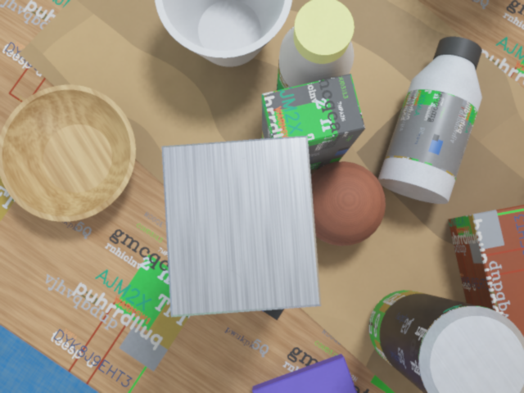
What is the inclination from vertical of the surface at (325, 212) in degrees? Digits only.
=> 54
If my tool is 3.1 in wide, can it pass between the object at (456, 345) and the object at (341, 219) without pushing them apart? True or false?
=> false
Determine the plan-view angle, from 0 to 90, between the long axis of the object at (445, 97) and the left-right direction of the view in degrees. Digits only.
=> 70
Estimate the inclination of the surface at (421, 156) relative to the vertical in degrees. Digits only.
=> 74
